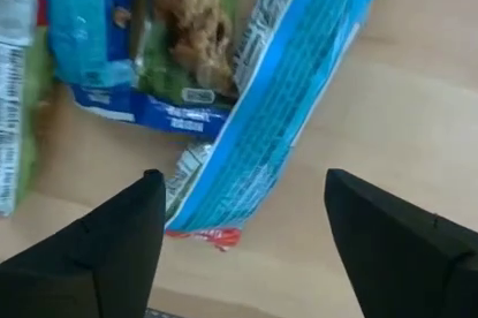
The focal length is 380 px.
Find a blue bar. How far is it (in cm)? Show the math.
Position in the image: (274, 93)
Endpoints: (237, 66), (316, 104)
Size in pixels = sqrt((316 - 237)^2 + (104 - 66)^2) = 88 px
Real size ≈ 2.9 cm
Depth = focal length * real size / size in pixels = 380 * 2.9 / 88 = 12.5 cm
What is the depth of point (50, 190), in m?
0.166
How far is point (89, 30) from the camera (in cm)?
11.9
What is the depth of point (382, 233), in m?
0.078
